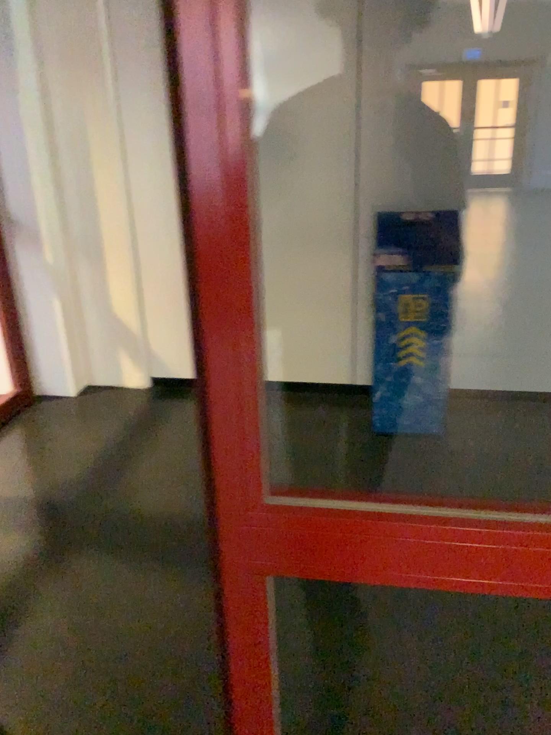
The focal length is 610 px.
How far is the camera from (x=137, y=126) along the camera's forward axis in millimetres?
3234

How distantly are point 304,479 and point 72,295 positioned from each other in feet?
5.96

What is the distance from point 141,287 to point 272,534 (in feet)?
9.90

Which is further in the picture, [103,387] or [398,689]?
[103,387]

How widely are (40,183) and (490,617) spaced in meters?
2.95

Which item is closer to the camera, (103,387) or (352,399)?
(352,399)

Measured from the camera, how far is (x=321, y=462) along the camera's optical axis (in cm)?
288

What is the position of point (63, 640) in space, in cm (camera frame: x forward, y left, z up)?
(195, 67, -89)

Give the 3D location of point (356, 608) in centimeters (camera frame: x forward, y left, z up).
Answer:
(204, -27, -83)

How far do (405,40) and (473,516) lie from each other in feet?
8.86

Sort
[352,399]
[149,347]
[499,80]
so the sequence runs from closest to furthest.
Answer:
[499,80]
[352,399]
[149,347]

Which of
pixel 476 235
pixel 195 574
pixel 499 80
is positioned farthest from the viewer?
pixel 476 235

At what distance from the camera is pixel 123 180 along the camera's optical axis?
3.36 meters

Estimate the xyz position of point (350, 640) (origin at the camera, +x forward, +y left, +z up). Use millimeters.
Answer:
(1910, -236, -873)

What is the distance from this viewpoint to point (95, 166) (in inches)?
132

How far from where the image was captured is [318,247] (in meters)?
1.56

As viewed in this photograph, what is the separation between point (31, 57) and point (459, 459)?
2903 mm

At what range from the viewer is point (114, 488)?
9.02 ft

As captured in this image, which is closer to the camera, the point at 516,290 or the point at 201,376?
the point at 201,376

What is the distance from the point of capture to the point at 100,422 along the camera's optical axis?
3.37 metres

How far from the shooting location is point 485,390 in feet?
11.3

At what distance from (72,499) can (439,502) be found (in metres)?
2.27

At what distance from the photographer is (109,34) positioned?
121 inches
